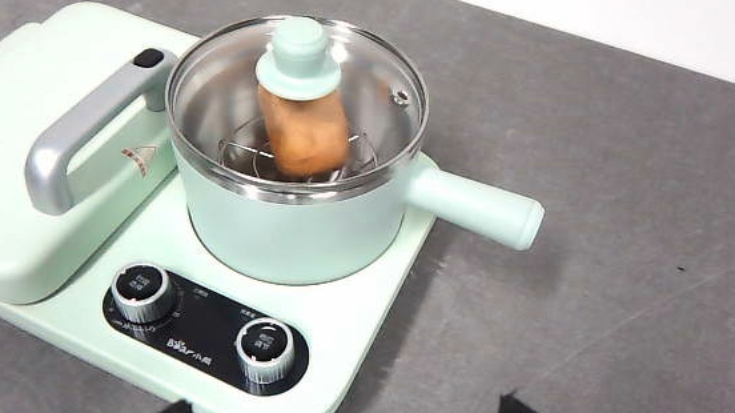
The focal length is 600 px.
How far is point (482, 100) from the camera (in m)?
0.60
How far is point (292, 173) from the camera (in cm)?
37.9
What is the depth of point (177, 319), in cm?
36.6
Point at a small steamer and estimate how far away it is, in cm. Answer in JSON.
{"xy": [288, 229], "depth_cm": 34.2}
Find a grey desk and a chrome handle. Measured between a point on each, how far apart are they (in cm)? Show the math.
Grey desk: pixel (601, 291), depth ≈ 46.9 cm
Chrome handle: pixel (83, 131), depth ≈ 35.8 cm
Gap in the image plane ≈ 36.8 cm
Depth gap = 46.9 − 35.8 = 11.1 cm
Distance = √(gap in the image plane² + depth gap²) = √(36.8² + 11.1²) = 38.4 cm
